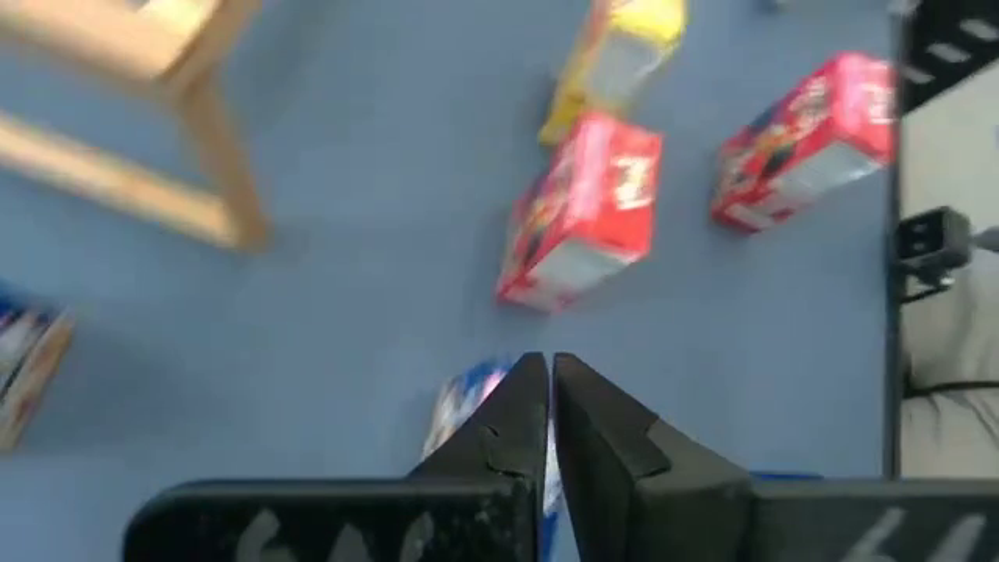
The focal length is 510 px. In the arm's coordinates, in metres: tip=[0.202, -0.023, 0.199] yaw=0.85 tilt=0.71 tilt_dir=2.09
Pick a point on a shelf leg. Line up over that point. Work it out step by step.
Shelf leg: at (219, 164)
Going straight down, the gripper lands at: (428, 422)
Offset right in the image ≈ -0.107 m
Offset up in the image ≈ 0.100 m
Image right, in the arm's axes = (cos(yaw), sin(yaw)) = (cos(0.85), sin(0.85)) = (0.660, 0.751)
Image up, in the arm's axes = (-sin(yaw), cos(yaw)) = (-0.751, 0.660)
Move = offset right × image right + offset up × image up = -0.107 × (0.660, 0.751) + 0.100 × (-0.751, 0.660) = (-0.146, -0.014) m
New position = tip + move = (0.202, -0.023) + (-0.146, -0.014) = (0.056, -0.037) m
Distance to move = √((-0.146)² + (-0.014)²) = 0.147 m
Already lined up (within 0.02 m)? 0.147 ≥ 0.02, so no
